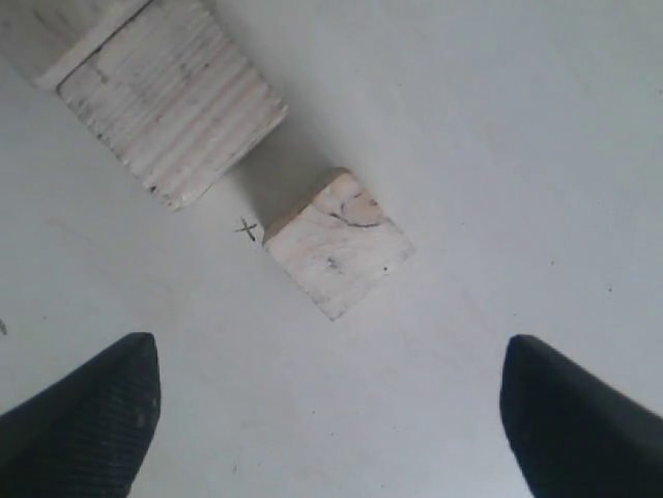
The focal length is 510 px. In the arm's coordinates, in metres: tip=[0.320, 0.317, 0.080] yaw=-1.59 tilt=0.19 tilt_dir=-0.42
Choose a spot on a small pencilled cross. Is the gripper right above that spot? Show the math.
Small pencilled cross: at (246, 228)
Where the gripper would land: (313, 290)
Error right in the picture ≈ -0.026 m
Error up in the picture ≈ 0.013 m
Picture right, in the arm's axes = (cos(yaw), sin(yaw)) = (cos(-1.59), sin(-1.59)) = (-0.019, -1.000)
Picture up, in the arm's axes = (-sin(yaw), cos(yaw)) = (1.000, -0.019)
Move = error right × picture right + error up × picture up = -0.026 × (-0.019, -1.000) + 0.013 × (1.000, -0.019) = (0.013, 0.026) m
Goal = tip + move = (0.320, 0.317) + (0.013, 0.026) = (0.333, 0.343) m
Distance to move = √(0.013² + 0.026²) = 0.029 m
Lined up (within 0.02 m)? 0.029 ≥ 0.02, so no
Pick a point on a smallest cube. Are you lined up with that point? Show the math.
Smallest cube: at (339, 240)
Where the gripper would land: (313, 290)
Error right in the picture ≈ 0.009 m
Error up in the picture ≈ 0.017 m
Picture right, in the arm's axes = (cos(yaw), sin(yaw)) = (cos(-1.59), sin(-1.59)) = (-0.019, -1.000)
Picture up, in the arm's axes = (-sin(yaw), cos(yaw)) = (1.000, -0.019)
Move = error right × picture right + error up × picture up = 0.009 × (-0.019, -1.000) + 0.017 × (1.000, -0.019) = (0.017, -0.009) m
Goal = tip + move = (0.320, 0.317) + (0.017, -0.009) = (0.337, 0.308) m
Distance to move = √(0.017² + (-0.009)²) = 0.019 m
Lined up (within 0.02 m)? 0.019 < 0.02, so yes
